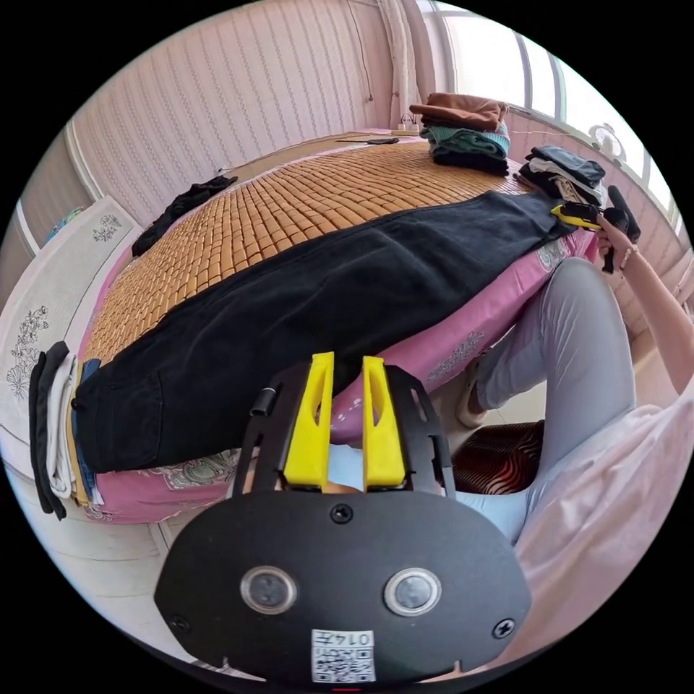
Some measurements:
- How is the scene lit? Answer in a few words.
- Bright daylight from a window
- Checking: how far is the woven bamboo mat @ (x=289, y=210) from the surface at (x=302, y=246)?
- 26.4 cm
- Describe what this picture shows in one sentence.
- A fisheye view from a gripper with yellow jaws shows a person beside a bed, with dark trousers laid out on it and other clothes folded in stacks.
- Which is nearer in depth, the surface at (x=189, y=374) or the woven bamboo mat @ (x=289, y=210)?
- the surface at (x=189, y=374)
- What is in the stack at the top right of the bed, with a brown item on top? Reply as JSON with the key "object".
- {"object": "folded clothes"}
